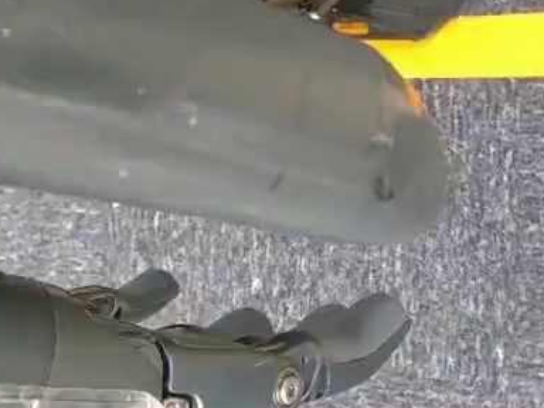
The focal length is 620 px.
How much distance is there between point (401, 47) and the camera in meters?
0.631

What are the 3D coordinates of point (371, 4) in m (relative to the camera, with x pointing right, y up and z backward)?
(0.102, 0.204, -0.619)

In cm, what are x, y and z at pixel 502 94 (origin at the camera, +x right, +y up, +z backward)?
(22.3, 10.7, -59.7)

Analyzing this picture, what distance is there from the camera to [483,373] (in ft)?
2.068

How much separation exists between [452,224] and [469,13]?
0.211 meters

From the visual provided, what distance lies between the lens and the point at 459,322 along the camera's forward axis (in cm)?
63.4

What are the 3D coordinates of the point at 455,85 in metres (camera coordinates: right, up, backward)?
(0.183, 0.119, -0.613)

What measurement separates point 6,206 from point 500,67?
664 mm

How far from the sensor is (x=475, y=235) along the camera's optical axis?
0.620 m

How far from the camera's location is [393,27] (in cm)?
61.5

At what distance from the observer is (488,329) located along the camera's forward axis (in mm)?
624

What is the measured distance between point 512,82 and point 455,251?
0.175 meters

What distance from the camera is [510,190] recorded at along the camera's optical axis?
603mm

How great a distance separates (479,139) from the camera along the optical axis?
0.609 meters

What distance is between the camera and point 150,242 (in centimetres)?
76.7

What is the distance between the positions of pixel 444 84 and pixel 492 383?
0.300 meters

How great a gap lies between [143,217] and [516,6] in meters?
0.483
